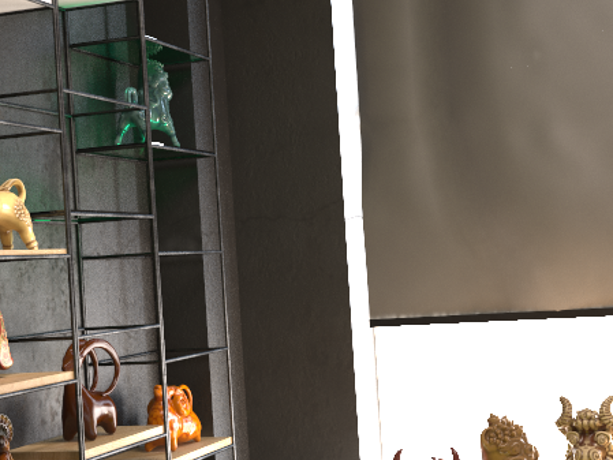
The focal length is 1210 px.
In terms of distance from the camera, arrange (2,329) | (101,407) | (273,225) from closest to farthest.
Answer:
(2,329), (101,407), (273,225)

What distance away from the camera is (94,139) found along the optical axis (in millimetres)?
3996

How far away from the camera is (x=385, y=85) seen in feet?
14.3

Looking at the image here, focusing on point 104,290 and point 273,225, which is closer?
point 104,290

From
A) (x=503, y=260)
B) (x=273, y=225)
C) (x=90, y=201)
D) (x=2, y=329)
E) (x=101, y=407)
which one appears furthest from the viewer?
(x=273, y=225)

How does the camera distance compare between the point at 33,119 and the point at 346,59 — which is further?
the point at 346,59

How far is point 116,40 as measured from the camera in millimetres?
3816

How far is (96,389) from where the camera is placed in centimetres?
389

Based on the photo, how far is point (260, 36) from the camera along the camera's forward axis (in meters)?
4.53

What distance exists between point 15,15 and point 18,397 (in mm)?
1118

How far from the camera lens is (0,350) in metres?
3.18

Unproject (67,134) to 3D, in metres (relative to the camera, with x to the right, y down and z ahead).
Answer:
(-0.75, -0.30, 3.84)

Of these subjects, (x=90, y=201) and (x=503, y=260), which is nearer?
(x=90, y=201)

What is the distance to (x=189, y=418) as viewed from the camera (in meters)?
4.04

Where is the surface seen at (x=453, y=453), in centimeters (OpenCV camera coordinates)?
(44, 67, 357)

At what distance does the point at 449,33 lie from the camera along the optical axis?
427 cm

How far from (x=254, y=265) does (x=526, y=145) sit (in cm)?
111

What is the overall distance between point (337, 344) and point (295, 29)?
117cm

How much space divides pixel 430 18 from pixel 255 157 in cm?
83

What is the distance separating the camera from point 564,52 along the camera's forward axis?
413 cm

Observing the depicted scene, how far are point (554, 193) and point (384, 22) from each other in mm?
883

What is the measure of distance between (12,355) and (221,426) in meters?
1.06

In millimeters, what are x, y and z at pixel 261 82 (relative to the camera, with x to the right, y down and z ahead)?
(-166, -550, 4530)
